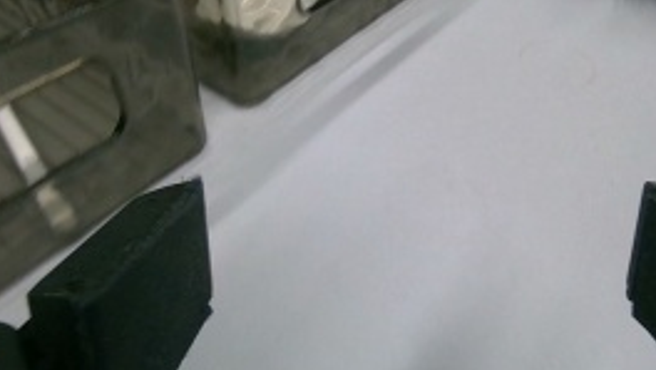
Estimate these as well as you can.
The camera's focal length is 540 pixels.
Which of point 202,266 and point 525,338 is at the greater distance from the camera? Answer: point 525,338
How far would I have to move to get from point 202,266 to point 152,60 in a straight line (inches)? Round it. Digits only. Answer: 4
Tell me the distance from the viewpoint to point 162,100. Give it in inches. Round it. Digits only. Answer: 8
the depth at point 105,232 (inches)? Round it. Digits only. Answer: 3
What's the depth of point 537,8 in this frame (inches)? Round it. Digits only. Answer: 12
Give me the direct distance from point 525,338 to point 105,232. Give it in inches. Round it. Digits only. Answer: 5
